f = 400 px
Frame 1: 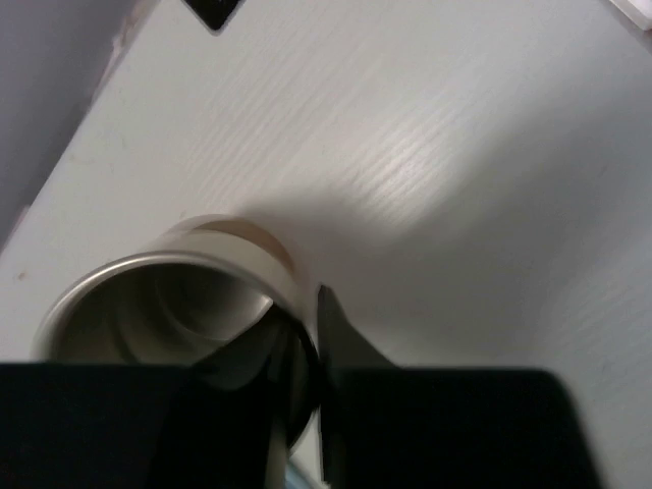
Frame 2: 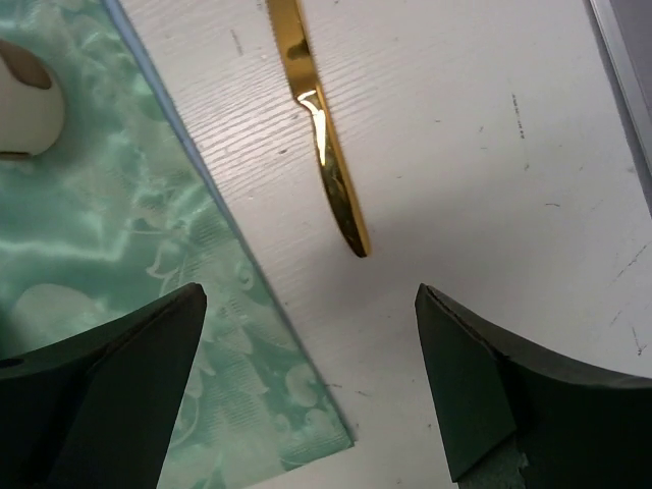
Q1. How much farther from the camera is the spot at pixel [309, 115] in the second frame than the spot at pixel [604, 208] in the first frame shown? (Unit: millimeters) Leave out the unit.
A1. 89

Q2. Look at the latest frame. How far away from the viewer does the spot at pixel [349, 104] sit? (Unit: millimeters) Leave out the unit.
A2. 238

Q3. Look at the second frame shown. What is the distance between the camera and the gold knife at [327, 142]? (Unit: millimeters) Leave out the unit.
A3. 242

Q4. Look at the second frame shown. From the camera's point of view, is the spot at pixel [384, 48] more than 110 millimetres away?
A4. yep

